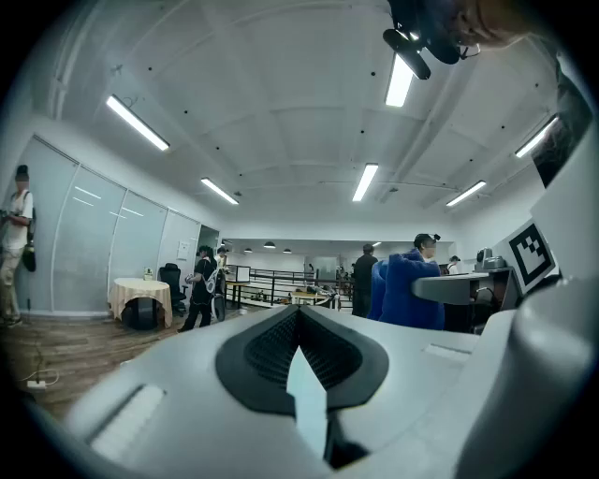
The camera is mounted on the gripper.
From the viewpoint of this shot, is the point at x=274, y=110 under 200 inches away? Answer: yes
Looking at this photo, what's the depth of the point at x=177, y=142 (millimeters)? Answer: 1983 millimeters
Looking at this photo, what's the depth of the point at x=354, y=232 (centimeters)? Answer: 379 centimeters
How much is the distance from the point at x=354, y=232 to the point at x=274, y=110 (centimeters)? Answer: 339 centimeters
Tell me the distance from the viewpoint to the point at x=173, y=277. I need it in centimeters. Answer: 241 centimeters
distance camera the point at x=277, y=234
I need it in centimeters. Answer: 413 centimeters
